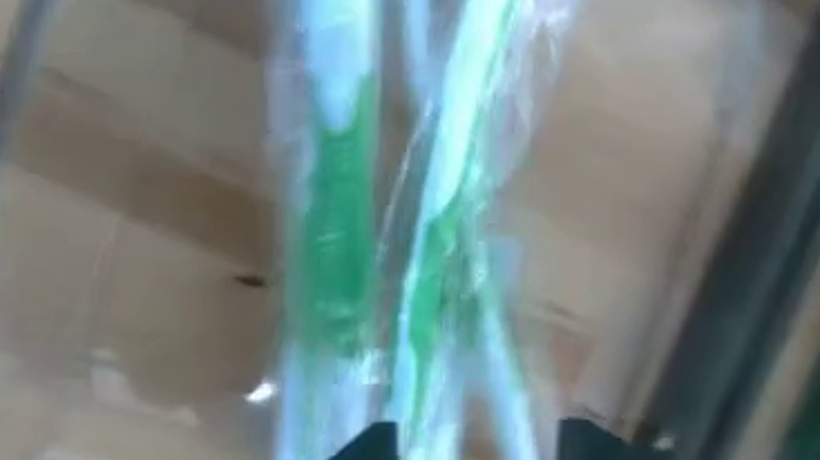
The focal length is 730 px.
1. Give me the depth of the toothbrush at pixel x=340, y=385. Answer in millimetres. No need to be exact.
~162 mm.
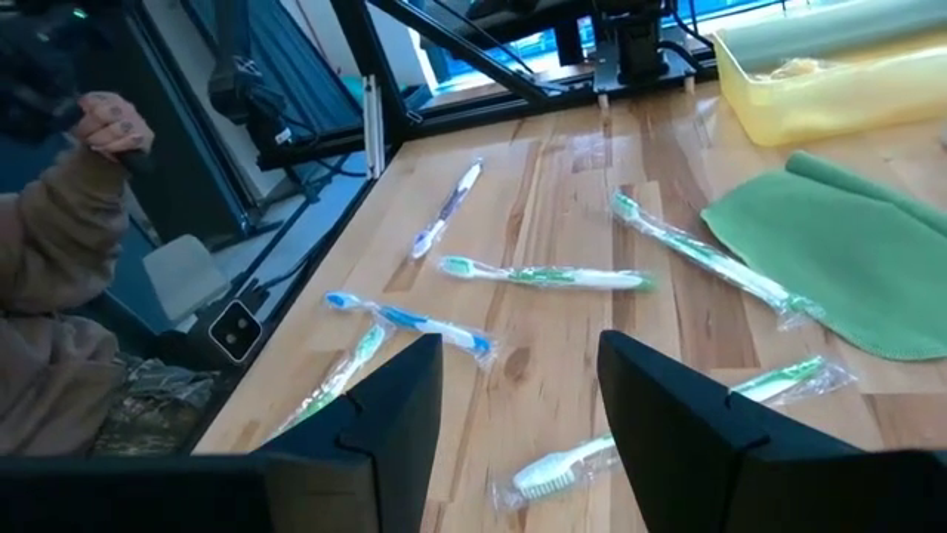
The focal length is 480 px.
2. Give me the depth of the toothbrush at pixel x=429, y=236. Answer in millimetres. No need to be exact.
~498 mm.
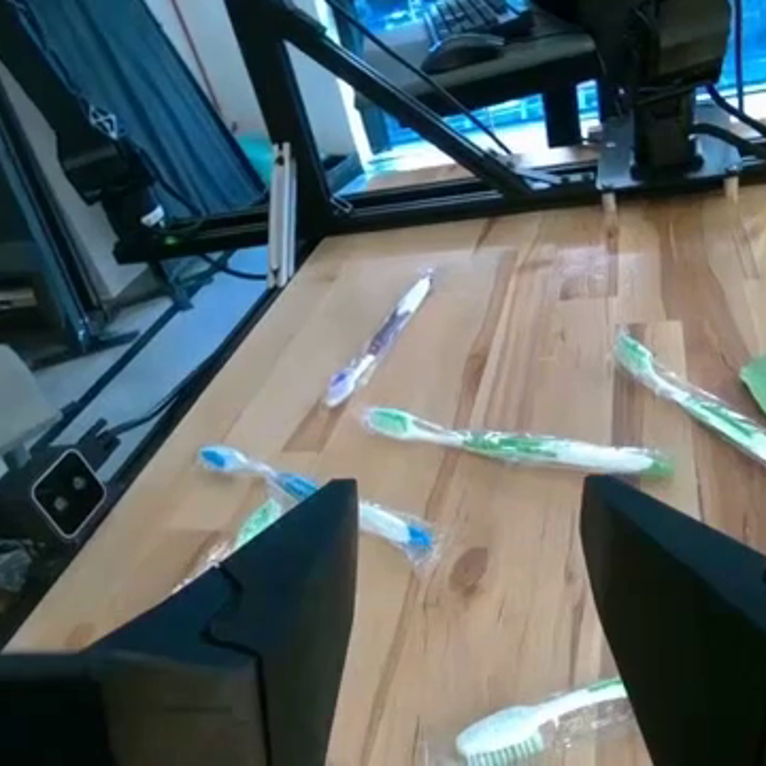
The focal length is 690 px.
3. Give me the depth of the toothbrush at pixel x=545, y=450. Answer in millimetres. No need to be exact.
~392 mm.
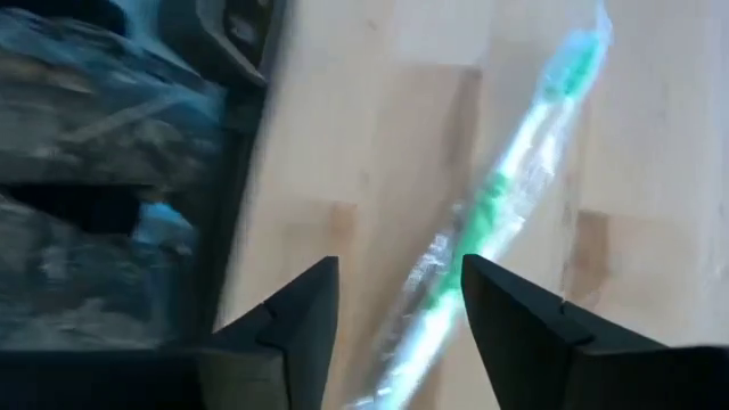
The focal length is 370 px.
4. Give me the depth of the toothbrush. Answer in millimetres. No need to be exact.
~150 mm.
